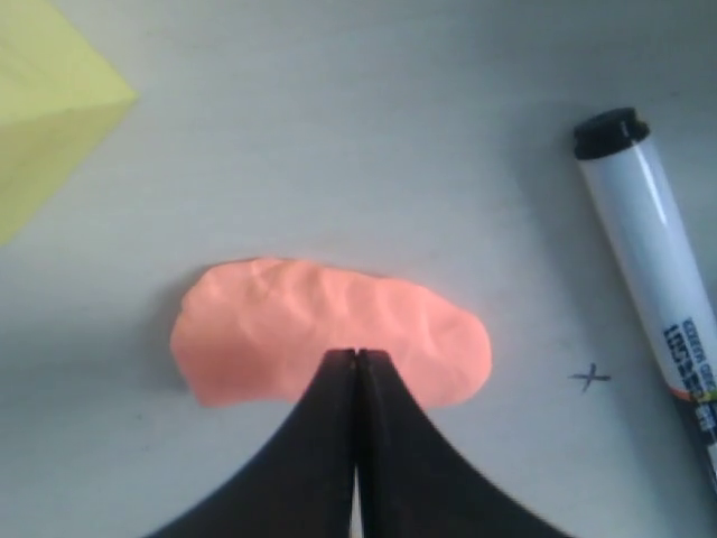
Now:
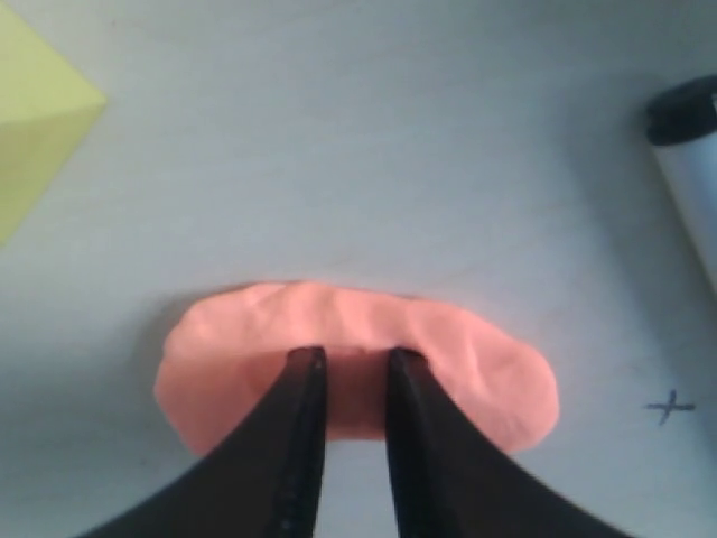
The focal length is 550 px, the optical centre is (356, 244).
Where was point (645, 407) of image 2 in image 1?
[571, 377]
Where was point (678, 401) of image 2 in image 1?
[597, 373]
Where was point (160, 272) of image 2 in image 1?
[169, 246]
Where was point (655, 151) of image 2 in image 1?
[581, 165]
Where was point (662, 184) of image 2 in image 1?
[586, 192]
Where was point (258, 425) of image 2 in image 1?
on the gripper
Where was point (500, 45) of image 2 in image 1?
[463, 73]
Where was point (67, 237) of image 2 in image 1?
[90, 211]
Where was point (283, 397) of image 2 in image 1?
on the gripper
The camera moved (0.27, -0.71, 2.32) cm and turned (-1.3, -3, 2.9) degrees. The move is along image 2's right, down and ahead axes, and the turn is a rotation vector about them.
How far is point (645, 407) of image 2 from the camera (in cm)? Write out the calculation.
In image 1: (571, 377)
Lens distortion: small
Without the rotation = (571, 377) rotated by (1.3, 3, -2.9) degrees = (610, 355)
Parallax in y = 355 − 407 = -52 px
Pixels from centre = 355 − 244 = 111 px
Depth = (focal length × move down − pixels from centre × move ahead) / parallax = (550 × (-0.71) − 111 × 2.32) / (-52) = (-390.5 − 257.52) / (-52) = -648.02 / (-52) = 12.5 cm
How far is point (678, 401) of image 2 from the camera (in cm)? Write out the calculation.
In image 1: (597, 373)
Lens distortion: small
Without the rotation = (597, 373) rotated by (1.3, 3, -2.9) degrees = (637, 350)
Parallax in y = 350 − 401 = -51 px
Pixels from centre = 350 − 244 = 106 px
Depth = (focal length × move down − pixels from centre × move ahead) / parallax = (550 × (-0.71) − 106 × 2.32) / (-51) = (-390.5 − 245.92) / (-51) = -636.42 / (-51) = 12.5 cm
